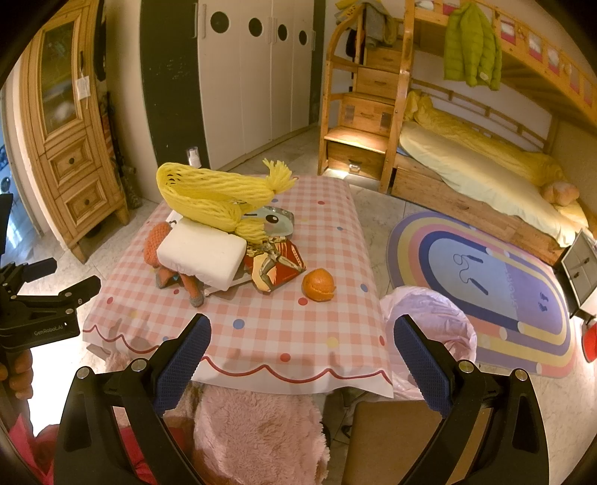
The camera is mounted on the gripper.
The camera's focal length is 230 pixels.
Compared with the pink bag @ [433, 321], the orange peel sits to the left in the photo.
the location of the pink bag @ [433, 321] relative to the white foam block @ [202, 254], in camera left/right, up/down, forward/back: 46.4 cm right, 17.7 cm down and 25.9 cm forward
Judged by distance to the camera, the cardboard box @ [396, 440] versus the pink bag @ [433, 321] is closer.
The horizontal direction the cardboard box @ [396, 440] must move in the image to reach the pink fluffy cover @ [258, 437] is left.
